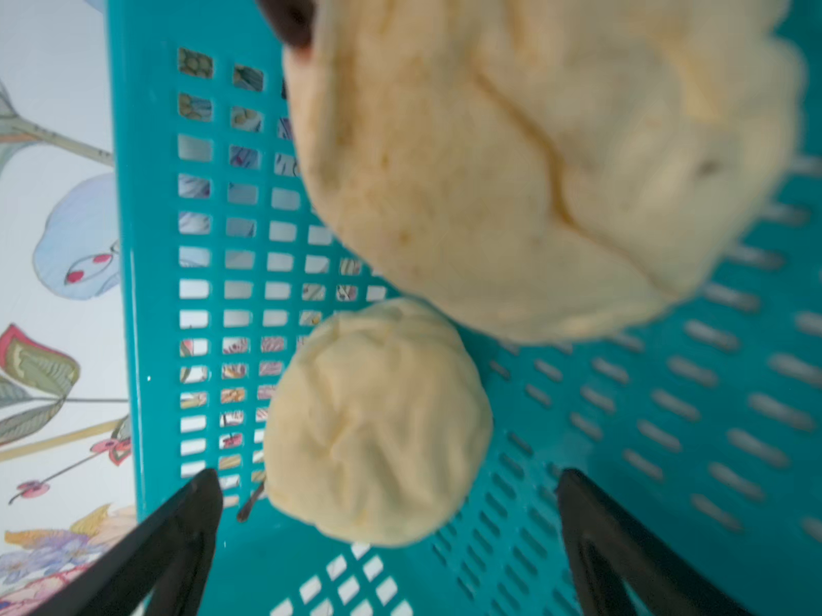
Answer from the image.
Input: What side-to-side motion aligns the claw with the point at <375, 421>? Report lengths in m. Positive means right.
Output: -0.004
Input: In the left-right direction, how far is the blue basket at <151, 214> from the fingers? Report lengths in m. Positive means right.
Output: -0.073
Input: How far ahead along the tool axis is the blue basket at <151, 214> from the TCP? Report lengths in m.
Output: 0.041
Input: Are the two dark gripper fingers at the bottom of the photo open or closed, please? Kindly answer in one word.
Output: Open
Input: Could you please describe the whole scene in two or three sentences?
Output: Two rounded, pale cream, soft-looking objects are in view with a plastic basket that has rows of holes in its sides and base. Outside the basket, on the left, is a white surface with a colourful pattern of flowers, leaves and stems. Dark, blurry gripper fingers appear near the bottom edge.
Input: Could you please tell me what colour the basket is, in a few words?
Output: Teal, a blue-green
